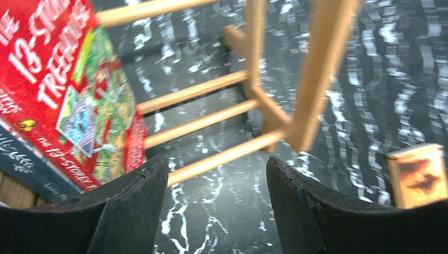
The answer for where the red book located at <67, 100> is vertically in the image relative to the dark blue patterned book located at <27, 166> is up.
With respect to the fingertips, the dark blue patterned book located at <27, 166> shows up on the left side of the frame.
With respect to the red book located at <67, 100>, the fingertips show up on the right side of the frame.
